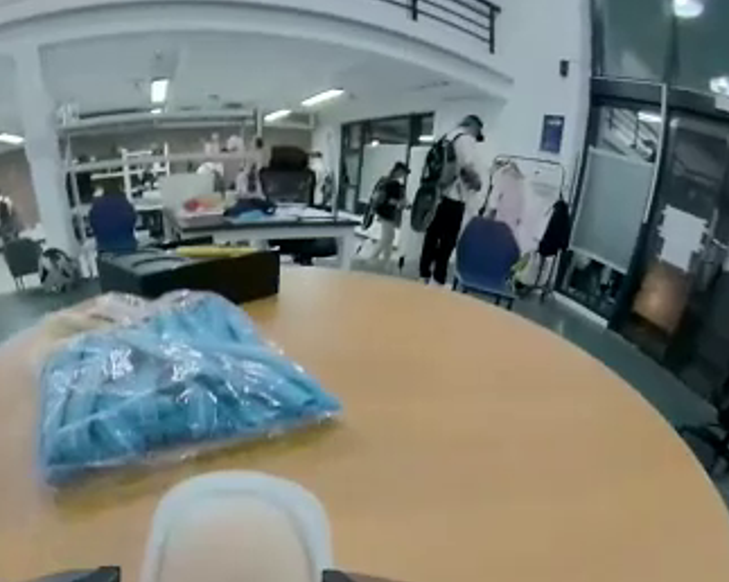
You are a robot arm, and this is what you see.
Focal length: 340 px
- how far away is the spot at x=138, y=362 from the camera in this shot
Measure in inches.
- Approximately 9 in.
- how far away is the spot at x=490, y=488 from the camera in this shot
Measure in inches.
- Approximately 10 in.
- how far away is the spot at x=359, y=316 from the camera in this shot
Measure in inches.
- Approximately 21 in.
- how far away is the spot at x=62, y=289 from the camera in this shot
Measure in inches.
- Approximately 88 in.
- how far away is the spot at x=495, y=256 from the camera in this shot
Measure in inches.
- Approximately 96 in.
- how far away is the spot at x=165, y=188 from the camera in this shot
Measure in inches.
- Approximately 75 in.
